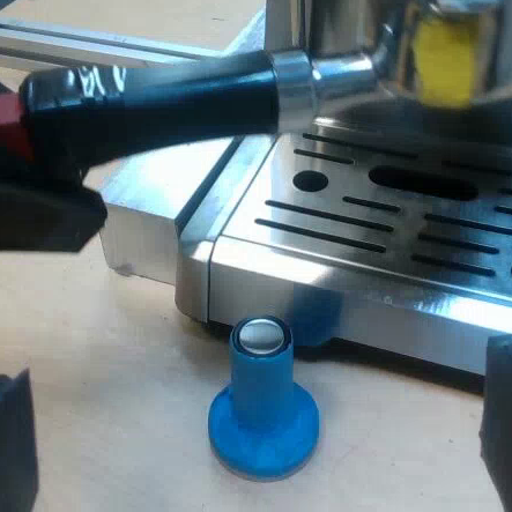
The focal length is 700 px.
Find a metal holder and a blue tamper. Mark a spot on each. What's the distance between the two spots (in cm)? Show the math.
Metal holder: at (470, 26), depth ≈ 18.5 cm
Blue tamper: at (264, 402), depth ≈ 29.2 cm
Gap across the image ≈ 13.2 cm
Depth gap = 29.2 - 18.5 = 10.7 cm
Total distance = √(gap across the image² + depth gap²) = √(13.2² + 10.7²) = 17.0 cm
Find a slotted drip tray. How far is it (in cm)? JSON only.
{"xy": [424, 224], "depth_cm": 34.6}
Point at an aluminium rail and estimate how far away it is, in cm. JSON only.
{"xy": [99, 39], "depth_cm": 57.4}
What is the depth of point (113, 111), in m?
0.196
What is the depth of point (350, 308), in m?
0.322
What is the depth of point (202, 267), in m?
0.343
